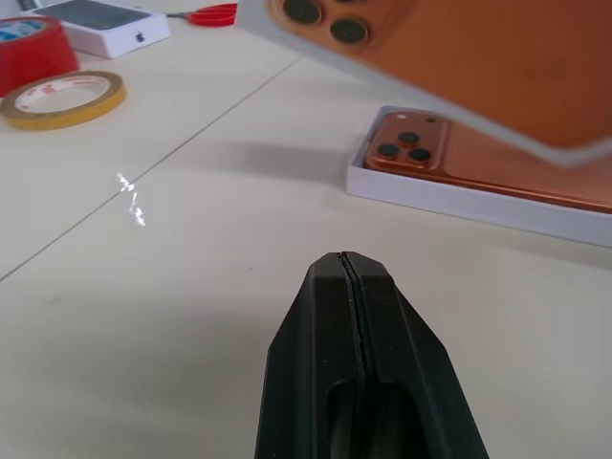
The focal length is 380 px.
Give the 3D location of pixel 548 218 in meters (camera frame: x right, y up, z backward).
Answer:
(0.128, 0.007, -0.198)

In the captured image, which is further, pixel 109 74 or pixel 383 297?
pixel 109 74

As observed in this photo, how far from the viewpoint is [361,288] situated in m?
0.07

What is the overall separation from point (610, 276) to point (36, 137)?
407 mm

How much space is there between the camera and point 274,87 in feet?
1.16

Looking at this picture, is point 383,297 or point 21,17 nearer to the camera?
point 383,297

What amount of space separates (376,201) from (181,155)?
0.15 metres

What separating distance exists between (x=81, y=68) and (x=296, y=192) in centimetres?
35.2

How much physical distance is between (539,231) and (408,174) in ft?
0.25

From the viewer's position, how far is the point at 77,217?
0.757ft

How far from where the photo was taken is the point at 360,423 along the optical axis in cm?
6.0

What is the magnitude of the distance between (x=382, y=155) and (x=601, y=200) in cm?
11.6

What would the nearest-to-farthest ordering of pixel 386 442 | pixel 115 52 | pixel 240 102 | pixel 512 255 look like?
pixel 386 442 → pixel 512 255 → pixel 240 102 → pixel 115 52

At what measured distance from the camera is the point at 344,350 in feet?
0.20

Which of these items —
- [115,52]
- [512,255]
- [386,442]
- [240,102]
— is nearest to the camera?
[386,442]

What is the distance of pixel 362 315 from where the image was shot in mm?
68

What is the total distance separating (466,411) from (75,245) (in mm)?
221

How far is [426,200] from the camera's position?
219 mm

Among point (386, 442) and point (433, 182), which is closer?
point (386, 442)

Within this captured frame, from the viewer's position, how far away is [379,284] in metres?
0.07

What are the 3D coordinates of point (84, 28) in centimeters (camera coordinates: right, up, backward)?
(-26.0, 23.9, -43.7)

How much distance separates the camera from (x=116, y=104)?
0.34 meters

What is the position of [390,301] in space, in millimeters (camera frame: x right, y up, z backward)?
(16, -13, -71)
